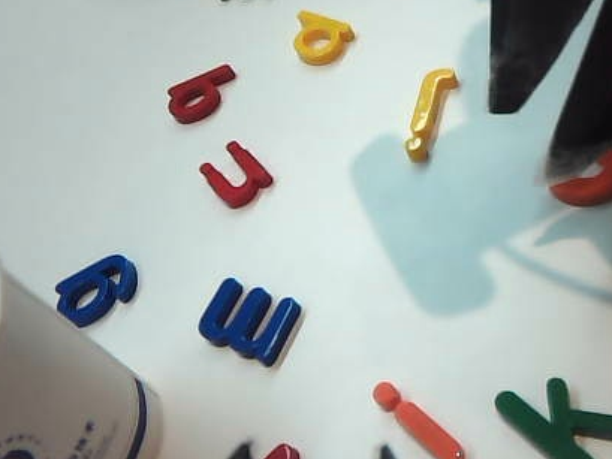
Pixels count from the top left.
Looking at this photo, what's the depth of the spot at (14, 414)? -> 17.3 cm.
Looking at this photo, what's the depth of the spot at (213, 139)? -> 30.0 cm.
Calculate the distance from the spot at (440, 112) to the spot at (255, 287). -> 9.6 cm.
